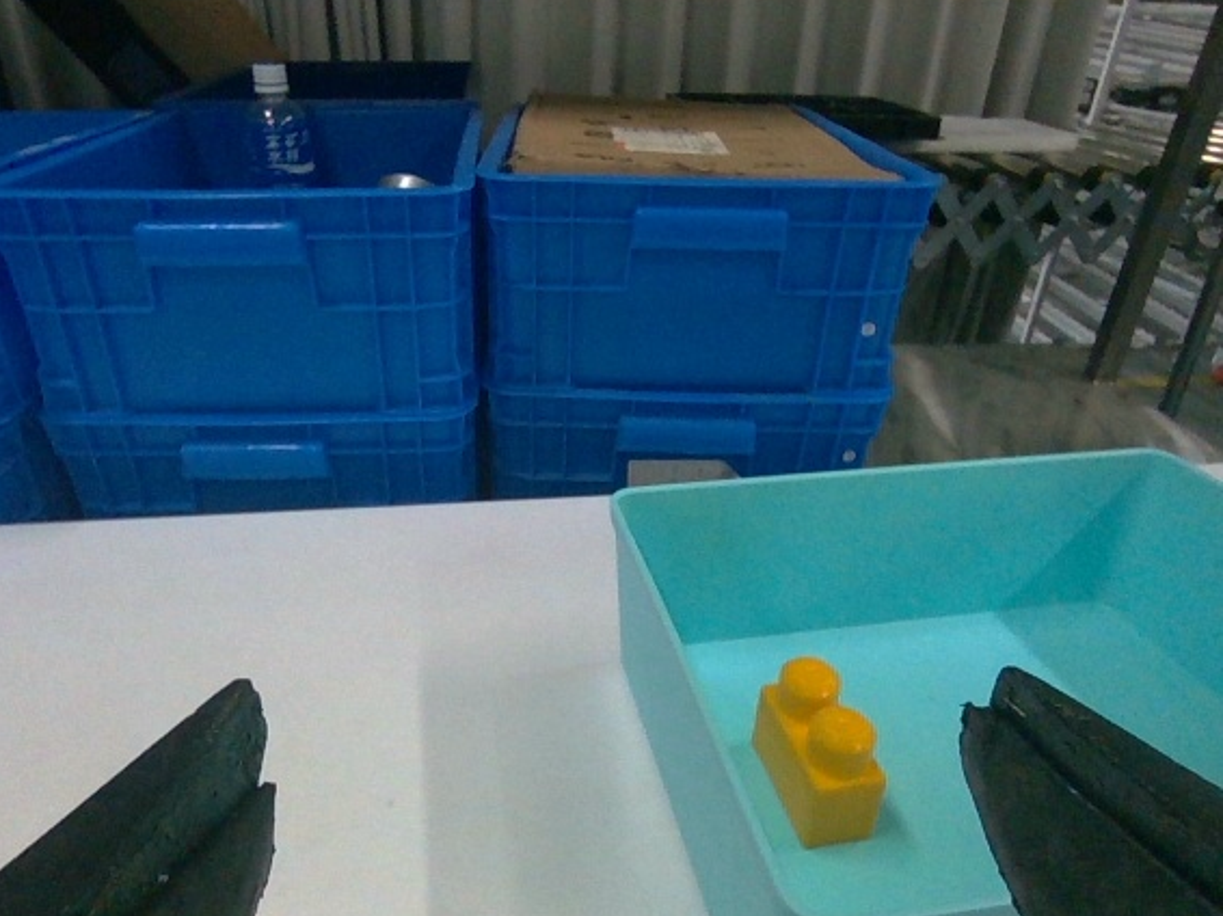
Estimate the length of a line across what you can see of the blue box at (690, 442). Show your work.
Actual size: about 29.7 cm
Edges: (493, 442), (867, 442)
Apparent size = 867 - 493 = 374 px
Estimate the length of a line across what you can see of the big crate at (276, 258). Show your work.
Actual size: about 29.6 cm
Edges: (7, 258), (469, 258)
Apparent size = 469 - 7 = 462 px
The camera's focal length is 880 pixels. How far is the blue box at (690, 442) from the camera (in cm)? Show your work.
Distance = focal length * actual size / apparent size = 880 * 29.7 / 374 = 69.9 cm
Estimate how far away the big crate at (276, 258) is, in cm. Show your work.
Distance = focal length * actual size / apparent size = 880 * 29.6 / 462 = 56.4 cm
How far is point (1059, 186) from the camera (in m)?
1.503
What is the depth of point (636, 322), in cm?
64.4
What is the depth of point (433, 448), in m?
0.650
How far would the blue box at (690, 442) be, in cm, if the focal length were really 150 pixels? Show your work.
Distance = focal length * actual size / apparent size = 150 * 29.7 / 374 = 11.9 cm
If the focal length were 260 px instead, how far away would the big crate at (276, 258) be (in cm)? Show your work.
Distance = focal length * actual size / apparent size = 260 * 29.6 / 462 = 16.7 cm
